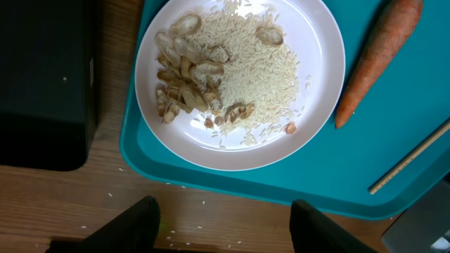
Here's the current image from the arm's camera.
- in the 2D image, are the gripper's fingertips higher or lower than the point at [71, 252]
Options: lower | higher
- higher
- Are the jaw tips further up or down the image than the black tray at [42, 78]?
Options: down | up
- down
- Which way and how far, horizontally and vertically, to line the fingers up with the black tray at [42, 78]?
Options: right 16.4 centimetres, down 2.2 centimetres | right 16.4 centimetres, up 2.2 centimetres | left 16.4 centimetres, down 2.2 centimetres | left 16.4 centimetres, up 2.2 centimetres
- left 16.4 centimetres, up 2.2 centimetres
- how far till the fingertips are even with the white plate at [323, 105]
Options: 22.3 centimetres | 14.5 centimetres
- 14.5 centimetres
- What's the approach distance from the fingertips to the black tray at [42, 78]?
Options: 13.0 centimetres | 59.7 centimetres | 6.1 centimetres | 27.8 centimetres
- 13.0 centimetres
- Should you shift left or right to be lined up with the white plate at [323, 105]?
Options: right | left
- right
